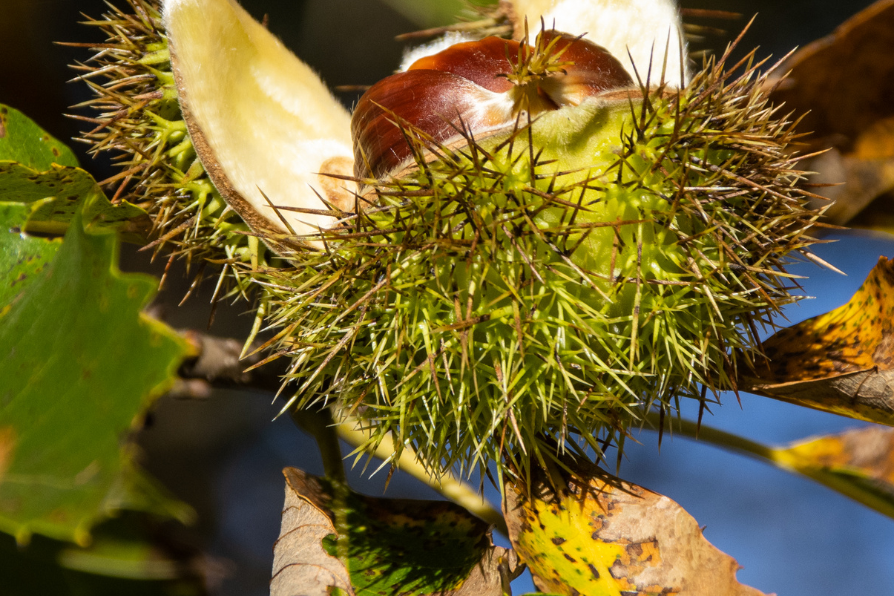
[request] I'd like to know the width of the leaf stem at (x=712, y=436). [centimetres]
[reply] 0.2 cm
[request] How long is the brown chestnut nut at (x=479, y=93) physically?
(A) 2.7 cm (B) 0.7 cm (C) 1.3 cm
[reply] (A)
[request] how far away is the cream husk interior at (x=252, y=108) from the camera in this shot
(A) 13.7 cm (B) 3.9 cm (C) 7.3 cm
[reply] (A)
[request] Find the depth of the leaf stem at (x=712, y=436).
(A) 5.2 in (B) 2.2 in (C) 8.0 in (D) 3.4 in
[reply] (A)
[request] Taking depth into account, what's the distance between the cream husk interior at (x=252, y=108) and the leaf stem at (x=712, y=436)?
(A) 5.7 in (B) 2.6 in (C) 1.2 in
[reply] (B)
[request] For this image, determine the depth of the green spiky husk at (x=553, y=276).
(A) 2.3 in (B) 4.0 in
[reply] (B)
